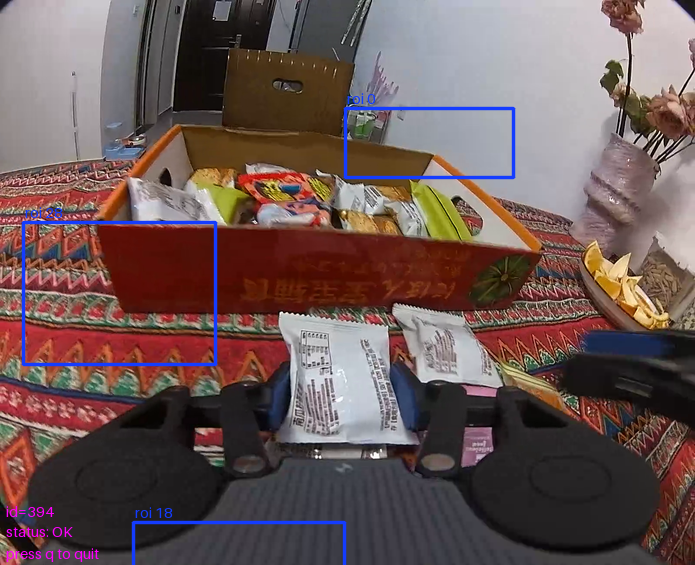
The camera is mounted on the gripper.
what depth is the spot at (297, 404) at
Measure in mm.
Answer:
129mm
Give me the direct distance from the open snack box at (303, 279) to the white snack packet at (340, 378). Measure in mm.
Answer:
75mm
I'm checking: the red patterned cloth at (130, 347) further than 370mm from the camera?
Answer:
no
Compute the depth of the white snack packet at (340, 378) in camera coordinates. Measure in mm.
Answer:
145mm
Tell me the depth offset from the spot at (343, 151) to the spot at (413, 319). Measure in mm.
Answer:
-149mm
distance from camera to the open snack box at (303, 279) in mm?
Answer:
198mm
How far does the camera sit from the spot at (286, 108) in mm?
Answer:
875mm
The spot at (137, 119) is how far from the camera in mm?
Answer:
2540mm
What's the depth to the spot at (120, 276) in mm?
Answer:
163mm
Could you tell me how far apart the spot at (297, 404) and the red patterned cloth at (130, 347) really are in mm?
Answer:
119mm
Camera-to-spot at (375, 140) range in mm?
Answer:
1808mm
